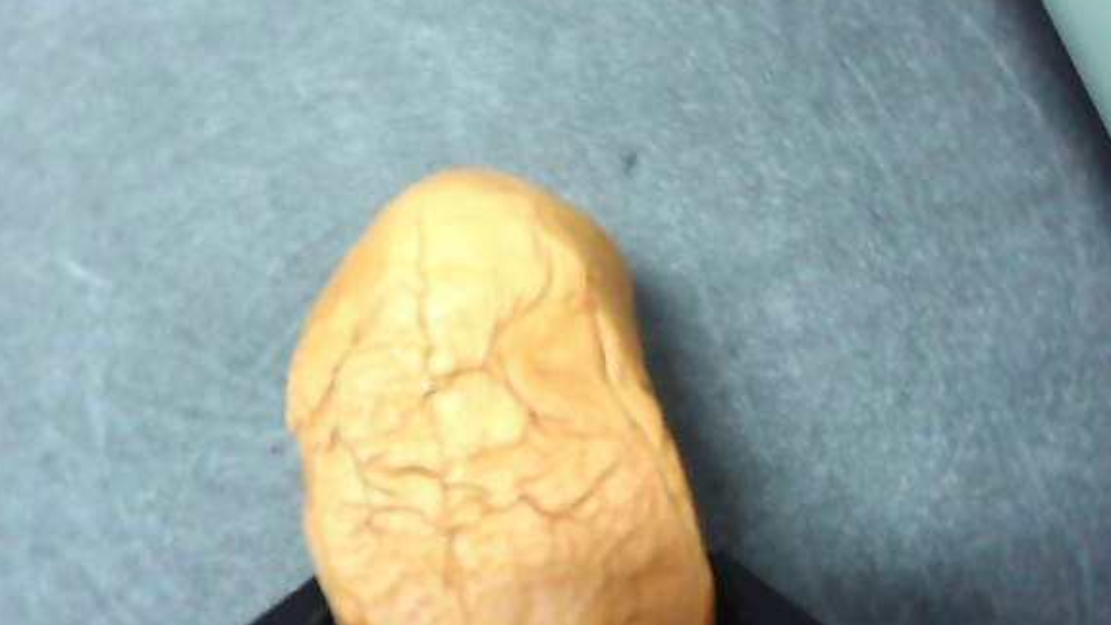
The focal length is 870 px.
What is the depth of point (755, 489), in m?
0.14
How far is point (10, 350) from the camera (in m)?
0.15
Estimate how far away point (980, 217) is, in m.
0.15
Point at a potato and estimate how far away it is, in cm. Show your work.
Pixel: (502, 523)
Edge pixels: (316, 562), (678, 460)
Apparent span = √((678 − 316)² + (562 − 460)²) = 376 px
True span ≈ 4.3 cm
Distance from the camera = focal length × true span / apparent span = 870 × 4.3 / 376 = 9.9 cm
